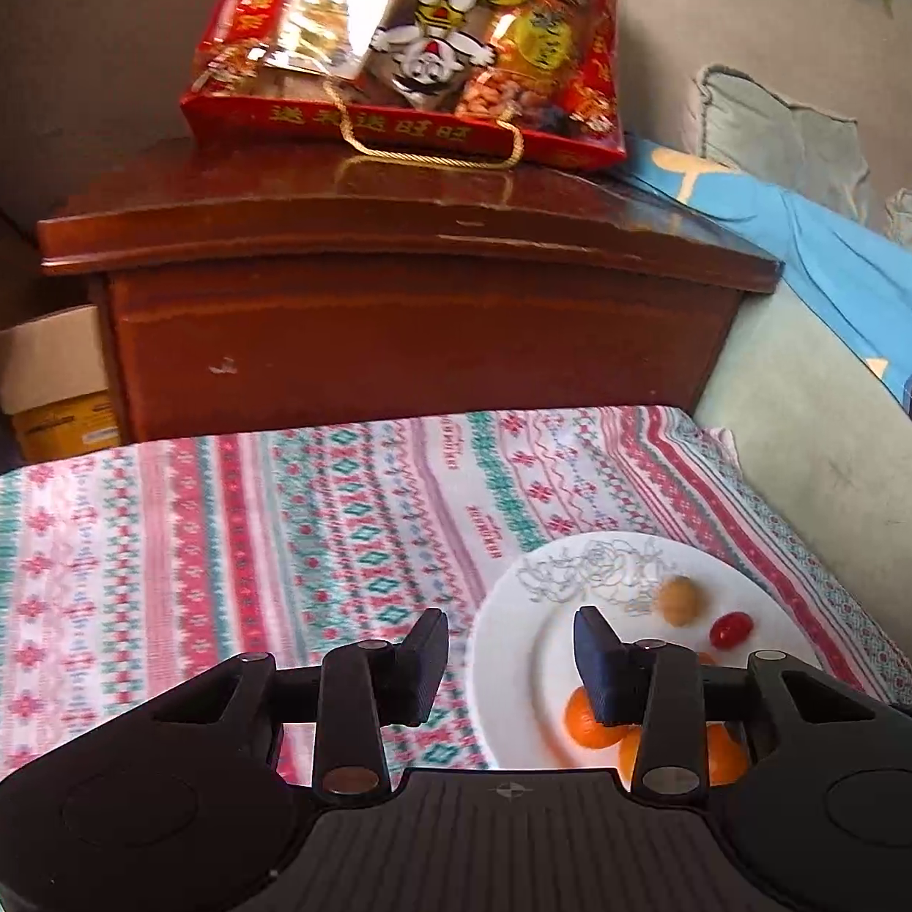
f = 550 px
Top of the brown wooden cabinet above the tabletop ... 169 mm
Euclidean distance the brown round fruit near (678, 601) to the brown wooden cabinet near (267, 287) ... 294 mm
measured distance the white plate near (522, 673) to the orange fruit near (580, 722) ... 40 mm
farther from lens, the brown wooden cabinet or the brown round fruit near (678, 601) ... The brown round fruit
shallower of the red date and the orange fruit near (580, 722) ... The orange fruit
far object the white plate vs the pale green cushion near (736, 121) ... The pale green cushion
